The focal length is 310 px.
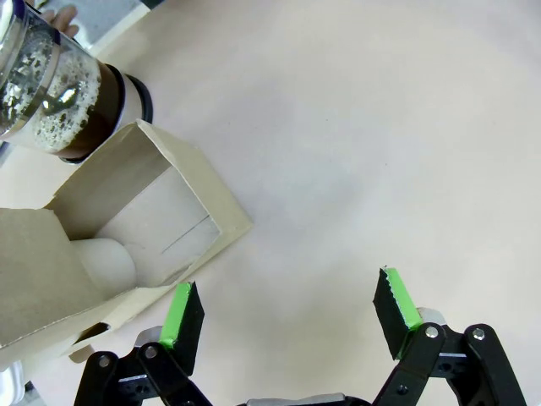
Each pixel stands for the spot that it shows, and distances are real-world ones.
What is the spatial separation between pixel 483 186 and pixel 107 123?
0.319 meters

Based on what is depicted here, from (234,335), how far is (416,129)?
231mm

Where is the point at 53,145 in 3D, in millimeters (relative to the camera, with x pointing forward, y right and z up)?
(194, -169, 48)

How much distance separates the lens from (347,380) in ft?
0.754

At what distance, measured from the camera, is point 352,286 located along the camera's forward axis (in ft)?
0.765

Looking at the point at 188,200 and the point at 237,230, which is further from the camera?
the point at 188,200

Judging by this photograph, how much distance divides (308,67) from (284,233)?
0.143 m

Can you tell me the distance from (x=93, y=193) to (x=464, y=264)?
0.987 feet

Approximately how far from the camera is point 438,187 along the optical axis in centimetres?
22.4

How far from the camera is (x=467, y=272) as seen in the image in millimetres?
217

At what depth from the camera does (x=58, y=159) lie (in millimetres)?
284

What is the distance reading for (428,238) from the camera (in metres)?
0.224

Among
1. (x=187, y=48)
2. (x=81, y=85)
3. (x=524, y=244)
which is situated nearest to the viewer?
(x=81, y=85)

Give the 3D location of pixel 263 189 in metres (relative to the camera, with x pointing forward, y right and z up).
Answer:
(0.248, -0.006, 0.015)

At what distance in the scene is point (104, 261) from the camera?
22.2 cm

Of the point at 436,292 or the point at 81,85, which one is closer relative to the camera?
the point at 81,85

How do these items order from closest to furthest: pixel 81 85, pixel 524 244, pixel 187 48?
pixel 81 85 < pixel 524 244 < pixel 187 48

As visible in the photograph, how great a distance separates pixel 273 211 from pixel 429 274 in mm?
139

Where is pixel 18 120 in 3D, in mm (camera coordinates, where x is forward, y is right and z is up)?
(150, -169, 58)

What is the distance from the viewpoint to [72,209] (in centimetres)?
19.9

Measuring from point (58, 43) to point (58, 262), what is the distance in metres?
0.148

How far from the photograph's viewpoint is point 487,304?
212 mm

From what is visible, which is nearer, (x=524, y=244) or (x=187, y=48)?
(x=524, y=244)
